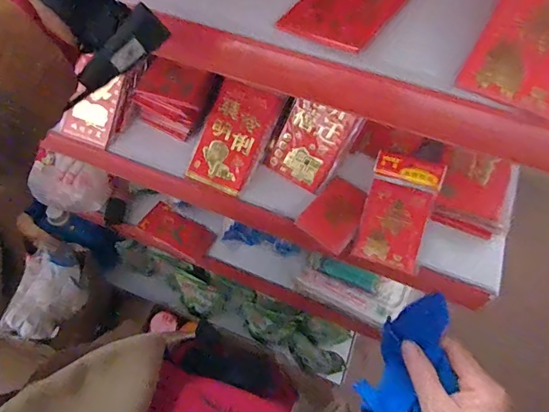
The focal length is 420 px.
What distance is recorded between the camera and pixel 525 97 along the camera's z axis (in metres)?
0.360

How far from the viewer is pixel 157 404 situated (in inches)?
10.84

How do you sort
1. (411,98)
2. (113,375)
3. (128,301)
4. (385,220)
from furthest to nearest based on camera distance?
(128,301), (385,220), (411,98), (113,375)

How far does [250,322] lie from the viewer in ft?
3.844

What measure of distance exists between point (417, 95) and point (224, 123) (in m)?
0.303

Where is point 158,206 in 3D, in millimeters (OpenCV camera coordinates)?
(-258, 1, 901)

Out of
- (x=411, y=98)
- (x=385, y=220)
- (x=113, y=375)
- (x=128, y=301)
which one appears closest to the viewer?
(x=113, y=375)

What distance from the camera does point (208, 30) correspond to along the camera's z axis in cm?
37.3

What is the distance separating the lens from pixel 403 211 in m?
0.614

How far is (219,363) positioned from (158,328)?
198 millimetres

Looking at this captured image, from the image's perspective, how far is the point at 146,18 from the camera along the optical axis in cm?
28.0

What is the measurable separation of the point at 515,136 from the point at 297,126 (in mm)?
304

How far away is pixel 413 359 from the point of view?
0.410 metres

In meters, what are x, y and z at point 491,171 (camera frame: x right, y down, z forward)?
(0.290, -0.048, 0.643)

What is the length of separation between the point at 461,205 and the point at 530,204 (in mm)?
1266

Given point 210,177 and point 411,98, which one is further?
point 210,177

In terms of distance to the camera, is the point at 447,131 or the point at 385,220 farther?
the point at 385,220

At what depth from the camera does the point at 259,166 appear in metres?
0.650

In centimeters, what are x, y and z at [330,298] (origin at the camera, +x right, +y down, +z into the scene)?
(10.3, 18.2, 86.7)

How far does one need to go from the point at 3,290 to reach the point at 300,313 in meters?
0.963

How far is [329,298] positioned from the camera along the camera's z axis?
868 mm

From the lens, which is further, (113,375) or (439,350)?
(439,350)

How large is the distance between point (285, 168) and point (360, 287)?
1.082 feet
